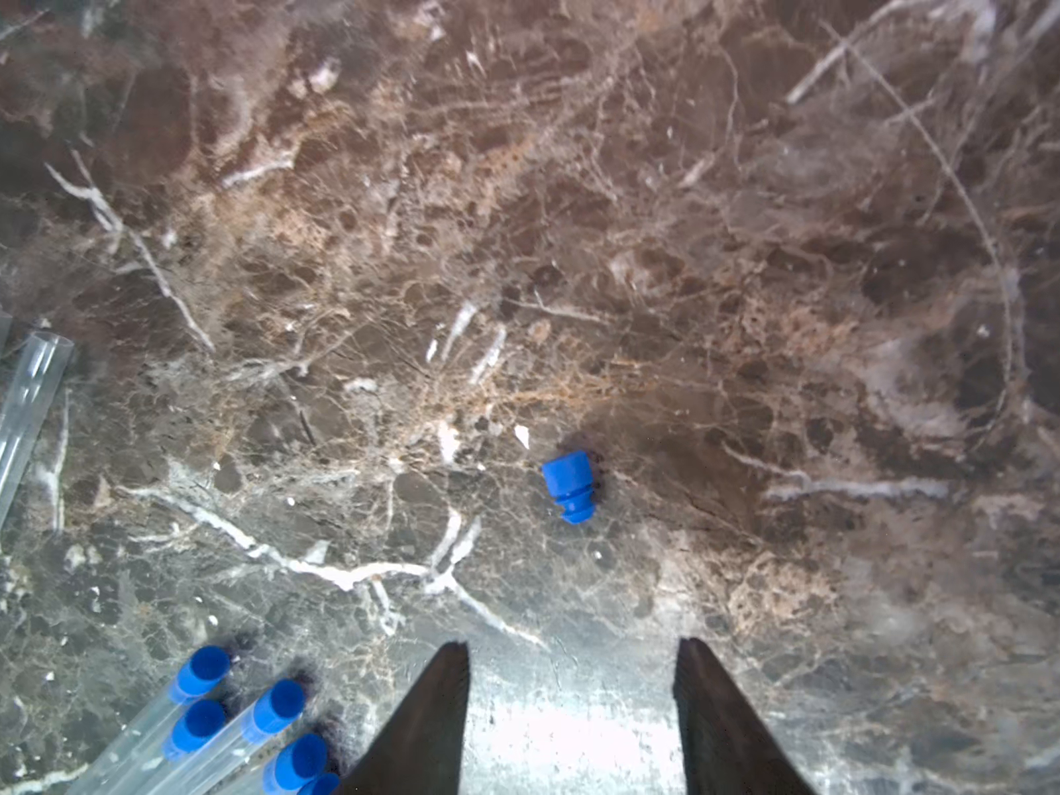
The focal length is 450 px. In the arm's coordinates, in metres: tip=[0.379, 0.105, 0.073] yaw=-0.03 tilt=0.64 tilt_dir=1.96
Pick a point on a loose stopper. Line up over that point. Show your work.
Loose stopper: at (568, 485)
Where the gripper would land: (618, 588)
Error right in the image ≈ -0.013 m
Error up in the image ≈ 0.033 m
Image right, in the arm's axes = (cos(yaw), sin(yaw)) = (cos(-0.03), sin(-0.03)) = (1.000, -0.030)
Image up, in the arm's axes = (-sin(yaw), cos(yaw)) = (0.030, 1.000)
Move = error right × image right + error up × image up = -0.013 × (1.000, -0.030) + 0.033 × (0.030, 1.000) = (-0.012, 0.033) m
Goal = tip + move = (0.379, 0.105) + (-0.012, 0.033) = (0.367, 0.138) m
Length of the move = √((-0.012)² + 0.033²) = 0.035 m
Lined up already (within 0.02 m)? 0.035 ≥ 0.02, so no
